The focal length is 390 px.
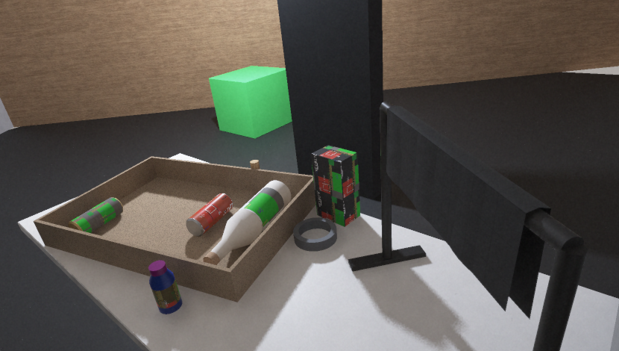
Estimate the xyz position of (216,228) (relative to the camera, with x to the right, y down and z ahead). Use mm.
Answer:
(-236, 134, 984)

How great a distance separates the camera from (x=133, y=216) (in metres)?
1.080

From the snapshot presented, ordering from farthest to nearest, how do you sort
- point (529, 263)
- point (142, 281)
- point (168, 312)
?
point (142, 281) → point (168, 312) → point (529, 263)

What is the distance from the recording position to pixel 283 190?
99.9 cm

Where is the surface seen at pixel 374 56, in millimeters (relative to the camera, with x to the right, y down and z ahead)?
(314, -577, 1882)

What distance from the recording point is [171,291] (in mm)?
723

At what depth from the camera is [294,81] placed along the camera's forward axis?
7.309 feet

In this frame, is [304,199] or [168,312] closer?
[168,312]

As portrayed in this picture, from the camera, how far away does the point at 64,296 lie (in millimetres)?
1727

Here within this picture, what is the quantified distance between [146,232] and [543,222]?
92.0cm

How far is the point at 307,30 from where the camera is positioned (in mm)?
2023

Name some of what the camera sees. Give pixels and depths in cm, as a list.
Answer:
- bottle [250,220]: 87.9 cm
- can [209,214]: 96.1 cm

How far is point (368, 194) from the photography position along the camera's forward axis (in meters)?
2.210

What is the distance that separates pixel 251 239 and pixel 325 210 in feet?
0.659

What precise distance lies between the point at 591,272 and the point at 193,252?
5.095ft

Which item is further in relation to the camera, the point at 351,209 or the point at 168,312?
the point at 351,209

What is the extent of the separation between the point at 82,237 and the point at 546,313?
3.011 feet

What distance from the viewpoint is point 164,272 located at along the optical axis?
2.334 ft
